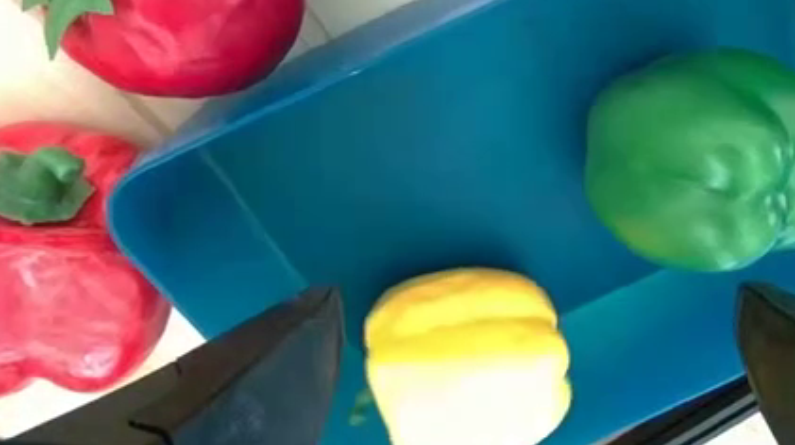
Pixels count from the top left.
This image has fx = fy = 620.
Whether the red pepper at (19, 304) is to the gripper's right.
no
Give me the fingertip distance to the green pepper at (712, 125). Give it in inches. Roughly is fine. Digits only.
4
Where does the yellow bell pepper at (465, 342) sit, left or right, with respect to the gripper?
left
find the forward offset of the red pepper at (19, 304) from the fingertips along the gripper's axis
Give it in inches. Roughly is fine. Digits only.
2
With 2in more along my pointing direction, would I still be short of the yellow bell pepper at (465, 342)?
yes
